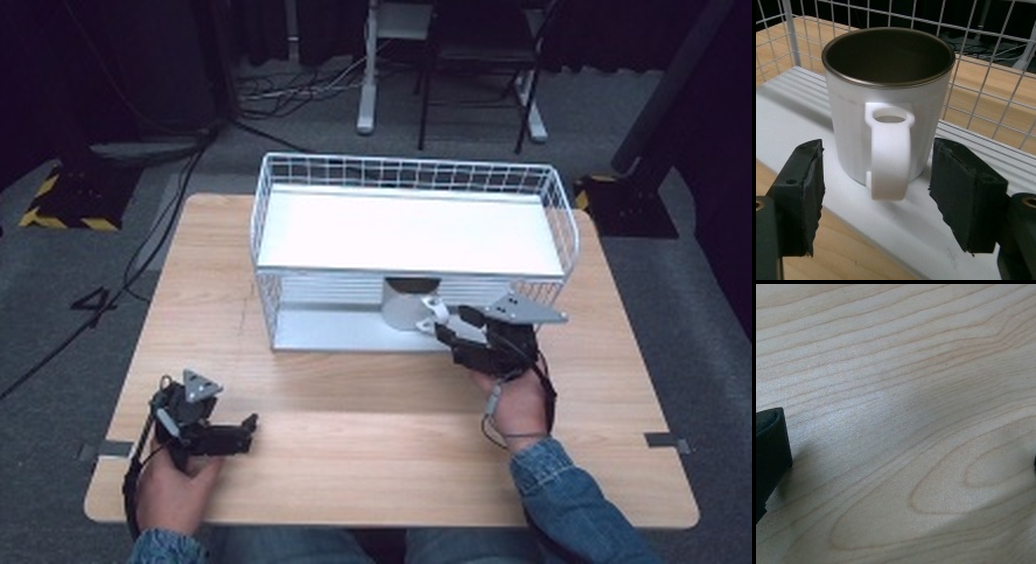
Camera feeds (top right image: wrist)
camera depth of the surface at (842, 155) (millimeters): 205
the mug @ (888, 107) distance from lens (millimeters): 151
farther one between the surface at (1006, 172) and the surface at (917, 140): surface at (1006, 172)
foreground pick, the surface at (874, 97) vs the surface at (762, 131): surface at (874, 97)
